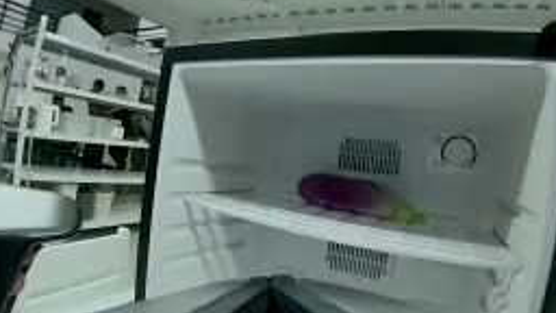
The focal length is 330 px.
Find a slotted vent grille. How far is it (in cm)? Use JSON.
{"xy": [361, 155], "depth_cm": 45.8}
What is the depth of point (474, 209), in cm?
37.4
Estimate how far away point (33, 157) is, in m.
2.762
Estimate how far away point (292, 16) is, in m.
4.132
